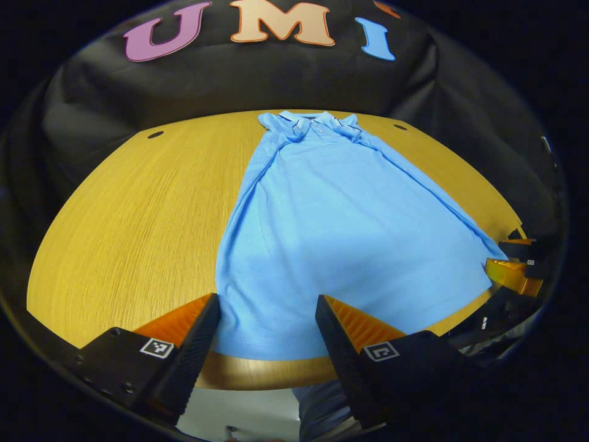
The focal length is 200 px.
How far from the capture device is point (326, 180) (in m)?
0.26

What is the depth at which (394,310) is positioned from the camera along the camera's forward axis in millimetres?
141

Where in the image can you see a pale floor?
[242, 411]

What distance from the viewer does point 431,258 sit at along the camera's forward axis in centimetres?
17.9

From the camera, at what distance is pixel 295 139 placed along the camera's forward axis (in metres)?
0.35

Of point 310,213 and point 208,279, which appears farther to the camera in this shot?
point 310,213

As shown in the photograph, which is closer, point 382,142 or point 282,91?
point 382,142

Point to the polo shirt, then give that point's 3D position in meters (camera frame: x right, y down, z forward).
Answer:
(334, 227), at (0.043, 0.008, 0.204)

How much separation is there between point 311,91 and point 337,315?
721mm

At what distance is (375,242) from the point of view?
0.19 meters

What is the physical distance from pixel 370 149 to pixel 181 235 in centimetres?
37.5

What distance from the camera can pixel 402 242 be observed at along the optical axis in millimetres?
194

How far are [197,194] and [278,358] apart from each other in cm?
22.9

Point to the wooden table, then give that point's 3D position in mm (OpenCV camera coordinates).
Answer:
(126, 227), at (-211, 9, 181)

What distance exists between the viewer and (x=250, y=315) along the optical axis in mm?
132

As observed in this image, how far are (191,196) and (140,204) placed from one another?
0.273ft

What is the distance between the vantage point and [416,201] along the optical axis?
9.82 inches

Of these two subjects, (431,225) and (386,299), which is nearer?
(386,299)

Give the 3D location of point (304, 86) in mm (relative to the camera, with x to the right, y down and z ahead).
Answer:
(51, -518, 522)

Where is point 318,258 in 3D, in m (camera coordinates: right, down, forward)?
(0.022, 0.039, 0.177)
